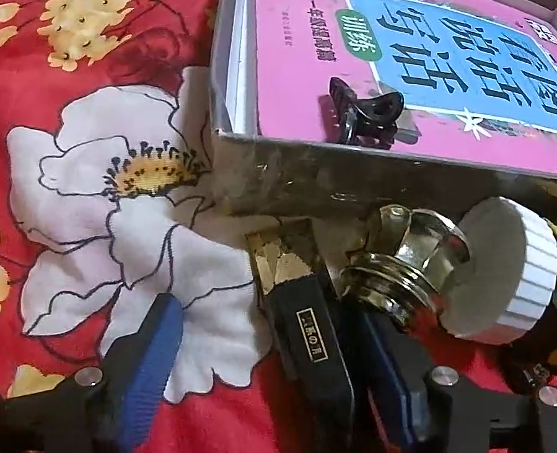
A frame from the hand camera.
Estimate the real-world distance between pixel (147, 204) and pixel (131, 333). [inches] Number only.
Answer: 1.5
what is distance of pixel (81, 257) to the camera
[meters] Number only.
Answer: 0.097
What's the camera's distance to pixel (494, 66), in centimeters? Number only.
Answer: 19.0
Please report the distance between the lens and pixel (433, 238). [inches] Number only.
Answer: 4.1
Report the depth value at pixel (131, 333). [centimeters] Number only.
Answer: 9.8
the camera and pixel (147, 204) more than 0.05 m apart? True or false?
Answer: true
